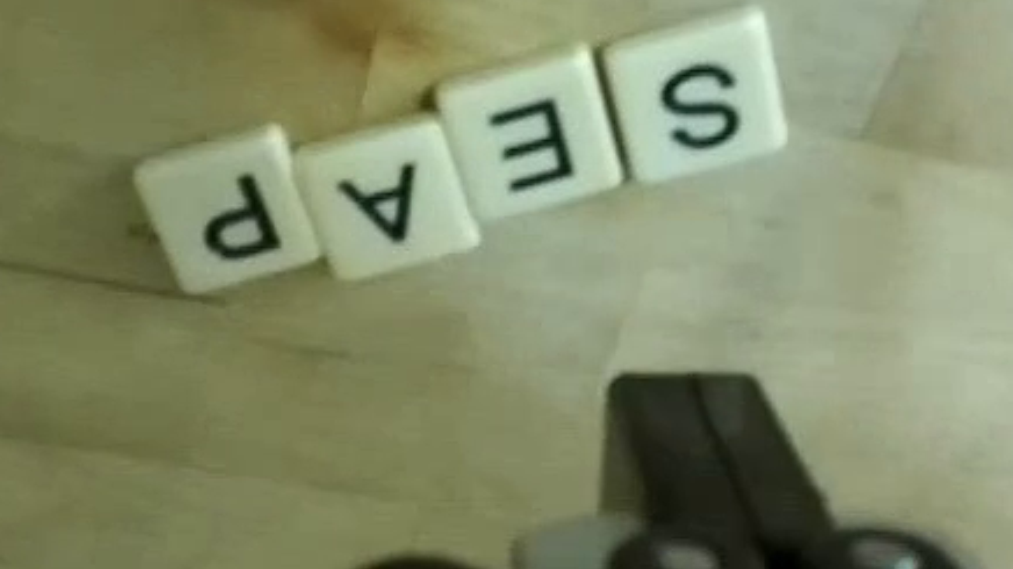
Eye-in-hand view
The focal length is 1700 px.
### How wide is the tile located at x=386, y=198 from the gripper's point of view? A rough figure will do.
approximately 2 cm

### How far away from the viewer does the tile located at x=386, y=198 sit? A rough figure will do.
approximately 20 cm

